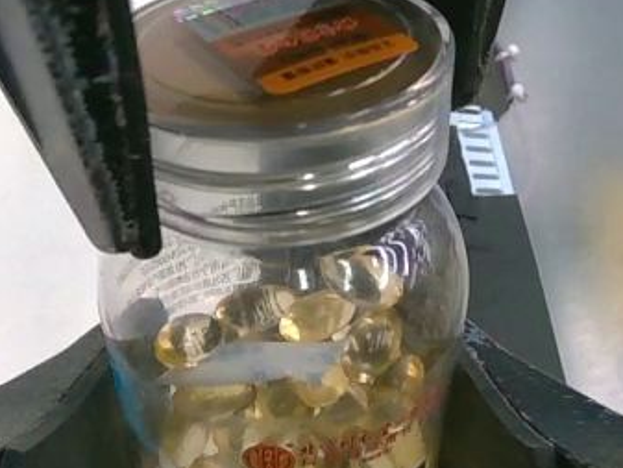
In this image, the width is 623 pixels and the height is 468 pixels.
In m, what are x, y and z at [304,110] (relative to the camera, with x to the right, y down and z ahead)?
(-0.001, -0.013, 0.077)

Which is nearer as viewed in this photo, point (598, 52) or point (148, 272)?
point (148, 272)

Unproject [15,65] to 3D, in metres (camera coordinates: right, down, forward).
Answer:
(-0.029, -0.017, 0.070)

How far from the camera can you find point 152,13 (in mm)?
95

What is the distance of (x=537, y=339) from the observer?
409mm

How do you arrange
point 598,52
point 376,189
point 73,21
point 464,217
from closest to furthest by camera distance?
point 73,21
point 376,189
point 464,217
point 598,52

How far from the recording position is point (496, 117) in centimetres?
49.1

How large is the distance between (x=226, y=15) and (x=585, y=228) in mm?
409

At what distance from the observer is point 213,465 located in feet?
0.326

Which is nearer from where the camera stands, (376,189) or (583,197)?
(376,189)

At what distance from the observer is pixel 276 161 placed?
0.076 meters

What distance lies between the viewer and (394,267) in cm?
9.1

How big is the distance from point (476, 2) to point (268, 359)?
0.169 ft

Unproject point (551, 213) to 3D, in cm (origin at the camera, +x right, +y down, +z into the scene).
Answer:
(15.1, -1.3, 45.9)

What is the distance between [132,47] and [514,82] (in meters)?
0.474

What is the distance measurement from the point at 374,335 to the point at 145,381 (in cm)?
3.2

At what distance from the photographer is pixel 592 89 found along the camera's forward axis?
52.2 cm

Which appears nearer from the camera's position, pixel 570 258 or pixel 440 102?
pixel 440 102

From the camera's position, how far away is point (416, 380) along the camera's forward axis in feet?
0.322

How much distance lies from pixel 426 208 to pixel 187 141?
0.034m

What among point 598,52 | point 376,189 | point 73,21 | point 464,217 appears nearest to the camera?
point 73,21

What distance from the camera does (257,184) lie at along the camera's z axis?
77 millimetres

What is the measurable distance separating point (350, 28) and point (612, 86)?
0.494m
